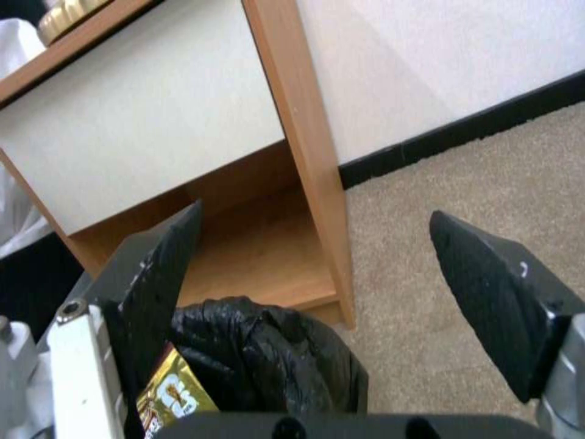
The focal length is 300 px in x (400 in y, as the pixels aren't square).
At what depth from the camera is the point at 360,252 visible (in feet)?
1.939

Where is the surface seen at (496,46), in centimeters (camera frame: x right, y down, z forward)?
(40.3, -25.3, 57.6)

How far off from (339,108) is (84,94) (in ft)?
1.578

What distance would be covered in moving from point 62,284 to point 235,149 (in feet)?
1.315

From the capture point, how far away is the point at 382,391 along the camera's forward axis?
41.0 centimetres

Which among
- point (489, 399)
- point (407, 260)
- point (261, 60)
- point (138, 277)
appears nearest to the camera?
point (138, 277)

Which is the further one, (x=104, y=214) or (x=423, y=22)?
(x=423, y=22)

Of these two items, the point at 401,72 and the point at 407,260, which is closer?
the point at 407,260

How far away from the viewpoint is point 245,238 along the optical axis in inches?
25.98

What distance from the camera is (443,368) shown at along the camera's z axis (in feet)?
1.303

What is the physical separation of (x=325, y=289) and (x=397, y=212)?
24.0 centimetres

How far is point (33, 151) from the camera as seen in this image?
38.5 centimetres

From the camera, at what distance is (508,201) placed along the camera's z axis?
524mm

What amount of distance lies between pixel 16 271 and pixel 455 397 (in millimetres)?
648

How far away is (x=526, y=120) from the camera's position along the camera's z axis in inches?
24.87

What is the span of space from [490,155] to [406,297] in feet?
1.075

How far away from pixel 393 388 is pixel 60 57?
0.501 m

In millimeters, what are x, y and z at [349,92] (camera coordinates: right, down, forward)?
(125, -205, 644)

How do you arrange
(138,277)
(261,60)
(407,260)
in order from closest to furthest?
(138,277)
(261,60)
(407,260)

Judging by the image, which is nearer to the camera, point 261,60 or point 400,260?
point 261,60

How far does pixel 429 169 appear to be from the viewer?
0.664 metres

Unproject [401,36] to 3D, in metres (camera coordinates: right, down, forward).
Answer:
(0.217, -0.268, 0.582)

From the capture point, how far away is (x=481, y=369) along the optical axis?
0.378 metres
